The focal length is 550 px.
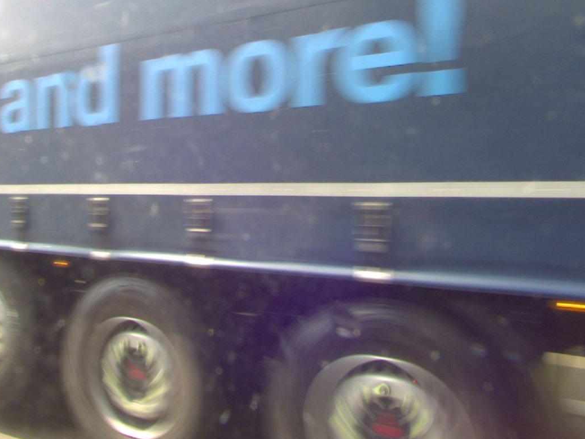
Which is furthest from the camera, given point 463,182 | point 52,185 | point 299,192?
point 52,185

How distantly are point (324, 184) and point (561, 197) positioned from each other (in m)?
0.76

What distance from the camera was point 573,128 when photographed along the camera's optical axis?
1.86 meters

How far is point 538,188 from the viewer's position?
1.85 meters

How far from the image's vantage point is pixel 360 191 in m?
2.05

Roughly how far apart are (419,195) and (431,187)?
5 cm

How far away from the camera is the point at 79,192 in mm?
2783

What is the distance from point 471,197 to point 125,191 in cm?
154

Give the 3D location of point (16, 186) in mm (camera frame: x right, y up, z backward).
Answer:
(-1584, 183, -3016)

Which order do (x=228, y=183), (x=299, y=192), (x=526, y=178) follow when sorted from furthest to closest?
(x=228, y=183) → (x=299, y=192) → (x=526, y=178)

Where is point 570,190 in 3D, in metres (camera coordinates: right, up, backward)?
(0.84, 0.09, -1.81)

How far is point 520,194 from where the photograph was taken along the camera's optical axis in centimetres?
187

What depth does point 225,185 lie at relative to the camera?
233cm

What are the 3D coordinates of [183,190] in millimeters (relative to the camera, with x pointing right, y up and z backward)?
(-492, 129, -2424)

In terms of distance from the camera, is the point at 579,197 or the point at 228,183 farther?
the point at 228,183

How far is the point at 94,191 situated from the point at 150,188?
16.9 inches

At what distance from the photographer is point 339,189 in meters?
2.09

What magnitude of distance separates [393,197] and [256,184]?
55 cm

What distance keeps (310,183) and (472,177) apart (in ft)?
2.00

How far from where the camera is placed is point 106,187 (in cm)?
266

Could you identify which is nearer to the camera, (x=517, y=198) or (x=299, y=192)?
(x=517, y=198)

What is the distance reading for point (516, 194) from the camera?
1.87 m

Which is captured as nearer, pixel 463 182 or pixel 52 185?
pixel 463 182
